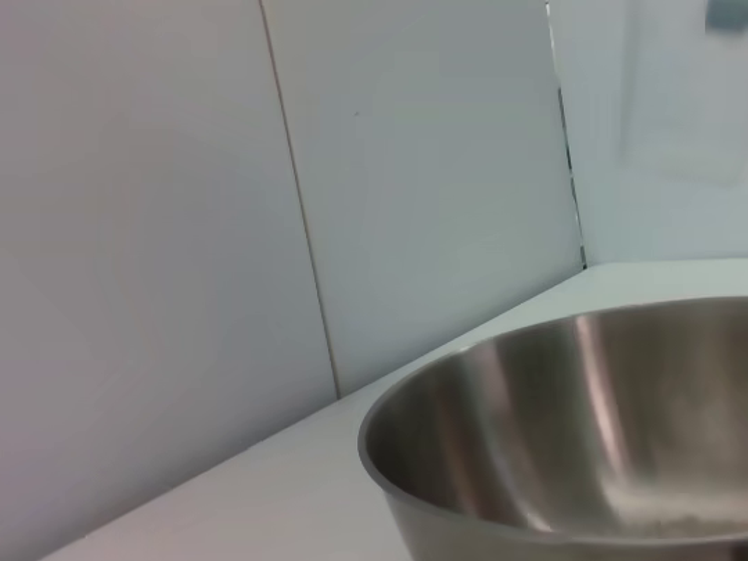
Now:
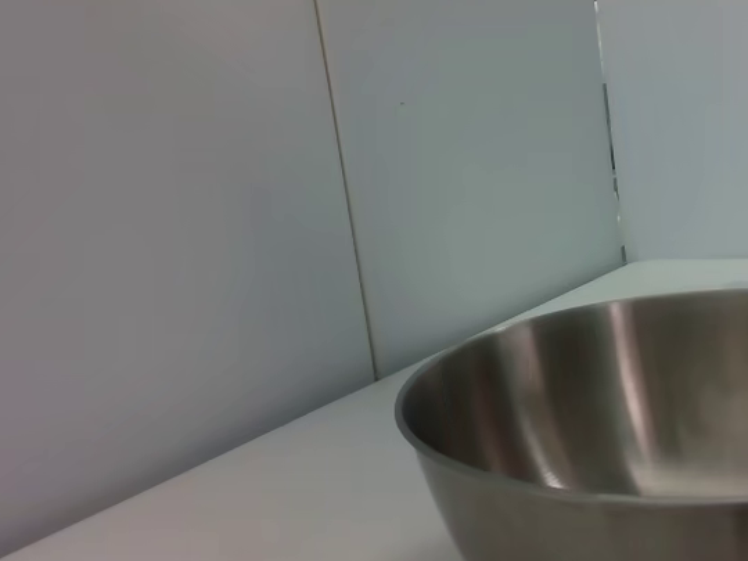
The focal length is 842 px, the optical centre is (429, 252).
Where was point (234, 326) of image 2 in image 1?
[186, 351]
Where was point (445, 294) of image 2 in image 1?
[405, 306]
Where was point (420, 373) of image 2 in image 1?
[382, 401]
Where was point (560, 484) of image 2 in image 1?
[532, 511]
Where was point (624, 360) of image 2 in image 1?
[592, 375]
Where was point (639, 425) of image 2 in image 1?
[610, 441]
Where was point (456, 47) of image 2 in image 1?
[408, 53]
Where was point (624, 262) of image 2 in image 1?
[583, 264]
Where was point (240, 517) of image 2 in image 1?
[197, 556]
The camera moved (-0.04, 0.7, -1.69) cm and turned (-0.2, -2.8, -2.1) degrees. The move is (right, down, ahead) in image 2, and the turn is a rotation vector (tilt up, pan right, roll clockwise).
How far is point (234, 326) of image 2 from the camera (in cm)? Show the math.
In image 1: (186, 351)
Lens distortion: small
Without the rotation = (186, 351) rotated by (0.2, 2.8, 2.1) degrees = (227, 339)
Disparity in y = 339 − 326 = 13 px
Pixels from centre = 339 − 252 = 87 px
Depth = (focal length × move down − pixels from centre × move ahead) ÷ disparity = (842 × 0.7 − 87 × (-1.69)) ÷ 13 = (589.4 − (-147.03)) ÷ 13 = 736.43 ÷ 13 = 56.6 cm
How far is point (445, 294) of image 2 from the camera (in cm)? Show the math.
In image 1: (405, 306)
Lens distortion: small
Without the rotation = (405, 306) rotated by (0.2, 2.8, 2.1) degrees = (444, 303)
Disparity in y = 303 − 294 = 9 px, too small to triangulate
Depth by eye ≈ 71.3 cm
